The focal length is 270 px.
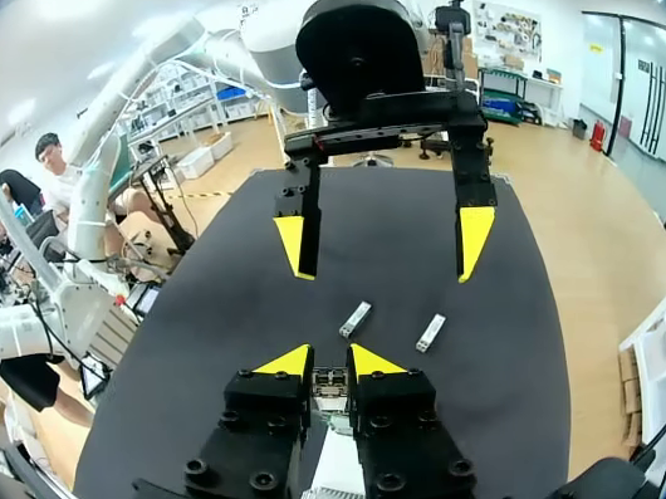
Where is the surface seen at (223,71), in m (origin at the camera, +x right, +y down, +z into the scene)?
(-0.195, -0.314, 0.361)

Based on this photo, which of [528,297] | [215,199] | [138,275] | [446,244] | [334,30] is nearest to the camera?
[334,30]

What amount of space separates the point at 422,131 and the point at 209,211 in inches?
89.25

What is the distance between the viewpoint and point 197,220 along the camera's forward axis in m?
2.029

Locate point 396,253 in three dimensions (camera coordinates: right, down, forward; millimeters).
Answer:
(102, 6, 420)

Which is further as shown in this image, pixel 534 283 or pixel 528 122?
pixel 528 122

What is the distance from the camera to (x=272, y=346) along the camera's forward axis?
0.333 meters

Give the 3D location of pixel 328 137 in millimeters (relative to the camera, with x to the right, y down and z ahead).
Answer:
(-3, -76, 170)

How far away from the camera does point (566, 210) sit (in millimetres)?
1443

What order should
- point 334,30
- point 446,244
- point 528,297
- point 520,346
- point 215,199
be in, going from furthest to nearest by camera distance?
point 215,199, point 446,244, point 528,297, point 520,346, point 334,30

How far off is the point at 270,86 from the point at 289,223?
24.7cm

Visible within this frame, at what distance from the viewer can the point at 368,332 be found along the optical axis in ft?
1.084

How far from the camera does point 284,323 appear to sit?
35.7 cm

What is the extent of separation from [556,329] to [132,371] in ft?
2.153

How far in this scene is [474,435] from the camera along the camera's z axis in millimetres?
207

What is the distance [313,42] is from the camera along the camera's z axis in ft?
0.354

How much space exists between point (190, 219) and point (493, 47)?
4465 millimetres

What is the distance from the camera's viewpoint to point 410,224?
0.465 metres

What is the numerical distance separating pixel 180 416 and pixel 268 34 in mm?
486

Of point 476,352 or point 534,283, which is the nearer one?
point 476,352

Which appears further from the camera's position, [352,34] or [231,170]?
[231,170]

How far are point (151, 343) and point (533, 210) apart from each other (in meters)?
2.140

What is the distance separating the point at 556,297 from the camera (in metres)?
1.020
